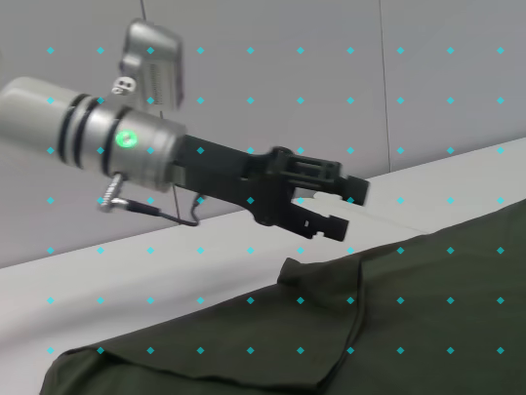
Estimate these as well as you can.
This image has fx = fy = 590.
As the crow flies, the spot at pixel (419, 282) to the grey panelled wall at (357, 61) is 50 cm.
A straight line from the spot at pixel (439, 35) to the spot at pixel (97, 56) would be 56 cm long.
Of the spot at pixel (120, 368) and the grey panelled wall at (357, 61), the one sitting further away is the grey panelled wall at (357, 61).
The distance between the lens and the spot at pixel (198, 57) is 82 cm.
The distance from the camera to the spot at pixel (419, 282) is 52 cm.
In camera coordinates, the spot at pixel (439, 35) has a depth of 99 cm.
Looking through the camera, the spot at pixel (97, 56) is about 76 cm away.
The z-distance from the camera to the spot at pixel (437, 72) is 100 cm.
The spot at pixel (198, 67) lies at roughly 82 cm from the camera.
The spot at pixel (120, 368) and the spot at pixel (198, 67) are 49 cm apart.
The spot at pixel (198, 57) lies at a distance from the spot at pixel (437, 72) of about 43 cm.
